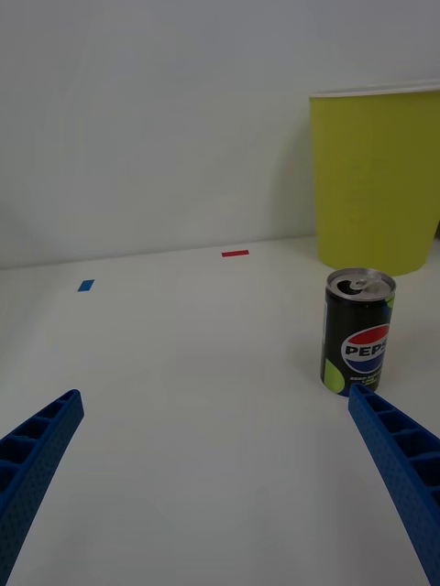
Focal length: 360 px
**Question:** What's the as-the-crow-flies distance from the surface at (x=81, y=270) to the can @ (x=357, y=330)?
[1] 50.0 centimetres [2] 12.6 centimetres [3] 25.1 centimetres
**Answer:** 1

**Question:** Which object, the surface at (x=246, y=179) or the surface at (x=27, y=556), has more distance to the camera?
[1] the surface at (x=27, y=556) [2] the surface at (x=246, y=179)
**Answer:** 2

**Question:** How far from the surface at (x=27, y=556) is the surface at (x=246, y=179)?
[1] 54.2 centimetres [2] 76.5 centimetres
**Answer:** 1

**Question:** Between the surface at (x=404, y=49) and the surface at (x=43, y=150), how far is it?
[1] 55.8 centimetres [2] 14.6 centimetres [3] 28.5 centimetres
**Answer:** 1

**Question:** In this picture, how far from the camera is the can @ (x=357, y=330)?
[1] 27.8 centimetres [2] 7.5 centimetres [3] 14.5 centimetres
**Answer:** 1

